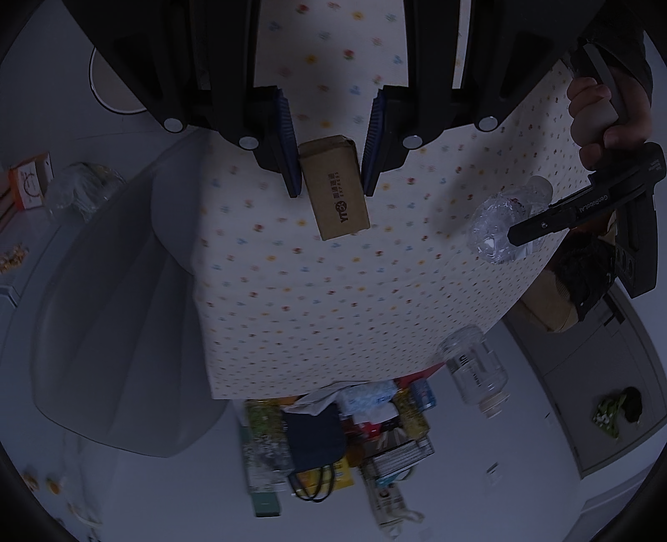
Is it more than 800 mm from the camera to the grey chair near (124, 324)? No
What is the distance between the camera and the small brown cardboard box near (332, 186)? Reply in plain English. Estimated at 115 mm.
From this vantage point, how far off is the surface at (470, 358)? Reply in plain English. Close to 480 mm.
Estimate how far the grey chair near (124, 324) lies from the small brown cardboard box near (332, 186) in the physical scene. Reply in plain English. I'd say 476 mm.
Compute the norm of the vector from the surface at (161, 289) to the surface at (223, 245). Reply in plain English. Roughly 402 mm.
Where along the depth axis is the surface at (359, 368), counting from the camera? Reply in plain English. Around 493 mm.
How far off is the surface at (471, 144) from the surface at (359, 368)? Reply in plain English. It comes to 453 mm.
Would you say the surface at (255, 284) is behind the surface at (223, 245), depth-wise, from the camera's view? Yes
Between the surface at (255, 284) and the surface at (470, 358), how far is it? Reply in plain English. ~488 mm
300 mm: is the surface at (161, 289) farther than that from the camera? Yes
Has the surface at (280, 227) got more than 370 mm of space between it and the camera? No
